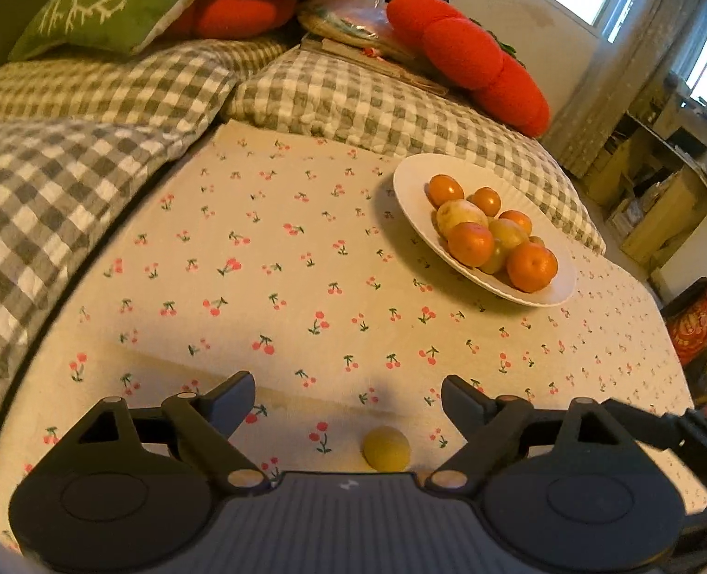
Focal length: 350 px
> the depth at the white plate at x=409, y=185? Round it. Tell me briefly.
The white plate at x=409, y=185 sits about 0.32 meters away.
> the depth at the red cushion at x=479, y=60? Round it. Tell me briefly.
The red cushion at x=479, y=60 sits about 0.41 meters away.
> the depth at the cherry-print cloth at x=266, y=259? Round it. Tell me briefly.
The cherry-print cloth at x=266, y=259 sits about 0.25 meters away.
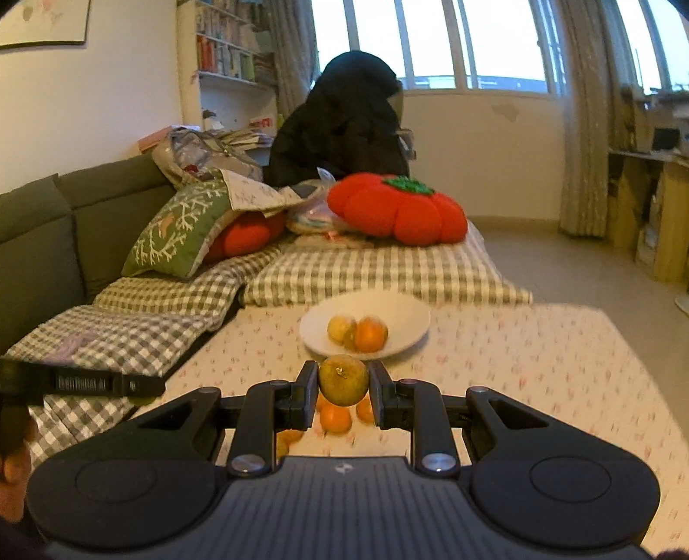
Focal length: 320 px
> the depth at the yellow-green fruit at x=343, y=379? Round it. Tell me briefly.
The yellow-green fruit at x=343, y=379 sits about 0.12 meters away.
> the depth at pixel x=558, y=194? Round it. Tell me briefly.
Pixel x=558, y=194 sits about 2.08 meters away.
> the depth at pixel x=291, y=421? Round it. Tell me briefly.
Pixel x=291, y=421 sits about 0.09 meters away.
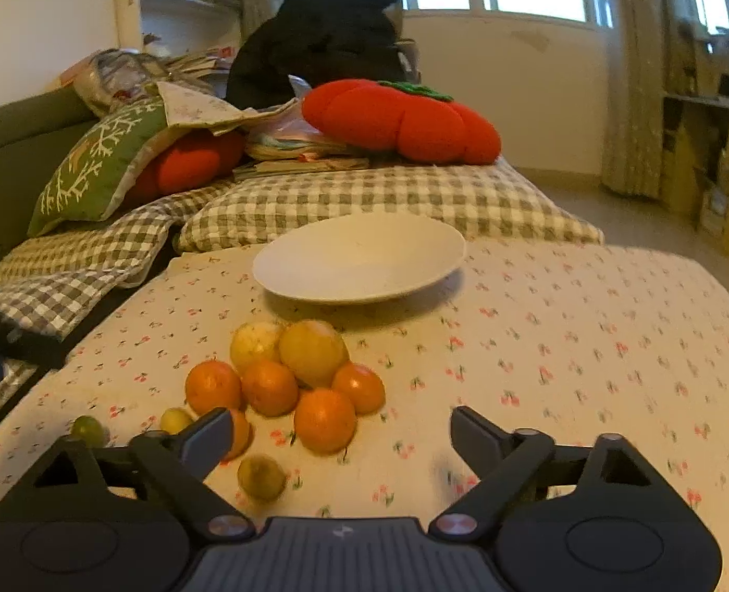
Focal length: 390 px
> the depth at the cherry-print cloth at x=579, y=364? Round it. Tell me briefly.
The cherry-print cloth at x=579, y=364 sits about 0.27 meters away.
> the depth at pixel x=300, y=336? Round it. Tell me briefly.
Pixel x=300, y=336 sits about 0.26 meters away.
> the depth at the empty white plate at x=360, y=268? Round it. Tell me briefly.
The empty white plate at x=360, y=268 sits about 0.42 meters away.
